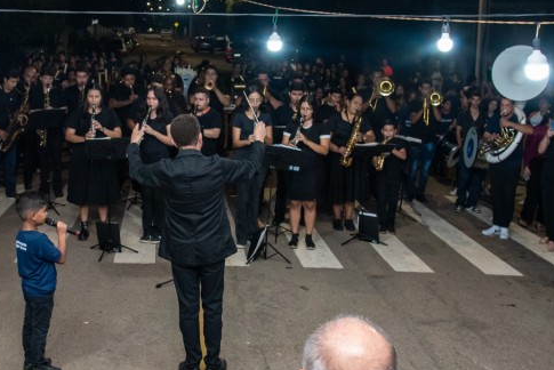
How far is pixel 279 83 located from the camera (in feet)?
63.9

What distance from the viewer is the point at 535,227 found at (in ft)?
36.5

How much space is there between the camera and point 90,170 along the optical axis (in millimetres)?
9121

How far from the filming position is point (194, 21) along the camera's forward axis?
1430 inches

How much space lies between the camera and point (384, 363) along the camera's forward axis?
184 cm

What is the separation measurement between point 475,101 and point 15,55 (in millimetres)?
18395

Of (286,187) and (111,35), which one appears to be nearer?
(286,187)

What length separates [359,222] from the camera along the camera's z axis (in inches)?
379

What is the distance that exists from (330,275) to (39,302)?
13.0 ft

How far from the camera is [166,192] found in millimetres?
5158

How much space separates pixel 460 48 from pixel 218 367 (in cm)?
1881

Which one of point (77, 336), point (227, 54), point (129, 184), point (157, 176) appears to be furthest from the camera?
point (227, 54)

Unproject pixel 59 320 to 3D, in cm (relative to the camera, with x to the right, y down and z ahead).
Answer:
(-215, 134, 635)

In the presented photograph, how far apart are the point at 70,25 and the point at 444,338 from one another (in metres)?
25.5

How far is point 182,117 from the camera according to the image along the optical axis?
5205mm

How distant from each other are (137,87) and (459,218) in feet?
25.1

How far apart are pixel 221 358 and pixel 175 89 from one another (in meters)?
8.14

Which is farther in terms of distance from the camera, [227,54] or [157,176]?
[227,54]

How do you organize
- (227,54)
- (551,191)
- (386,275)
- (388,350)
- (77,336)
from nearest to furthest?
(388,350), (77,336), (386,275), (551,191), (227,54)

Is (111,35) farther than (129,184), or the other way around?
(111,35)

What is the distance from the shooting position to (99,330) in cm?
618

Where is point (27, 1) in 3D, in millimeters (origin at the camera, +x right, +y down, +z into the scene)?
(-9473, -6967, 24158)

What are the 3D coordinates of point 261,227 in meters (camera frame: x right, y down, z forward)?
(-0.24, 0.59, 9.15)
